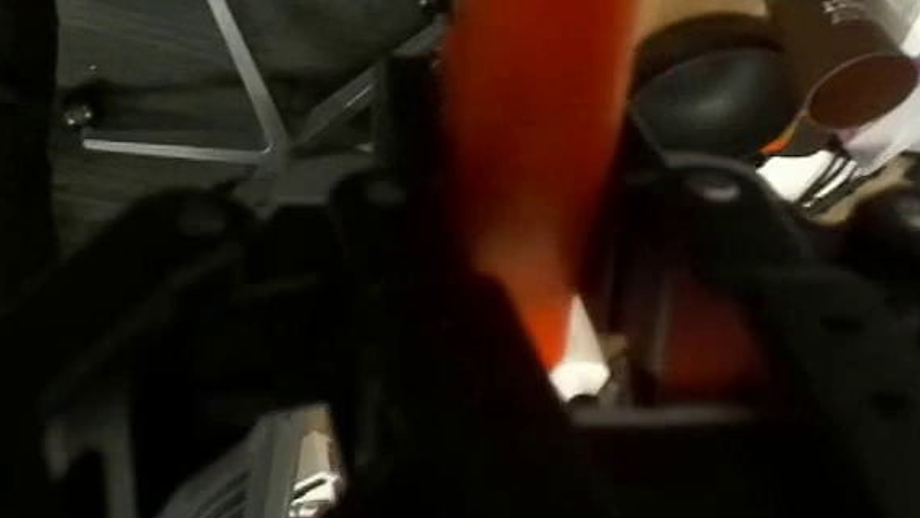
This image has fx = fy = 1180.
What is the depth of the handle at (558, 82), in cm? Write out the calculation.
Real span ≈ 2.1 cm
Endpoints: (441, 62), (625, 94)
Span in the image = sqrt((625 - 441)^2 + (94 - 62)^2) = 187 px
Distance = focal length * real span / span in the image = 1180 * 2.1 / 187 = 13.3 cm
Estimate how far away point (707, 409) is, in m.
0.10
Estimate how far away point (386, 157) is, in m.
0.14
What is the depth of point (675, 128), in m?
1.02
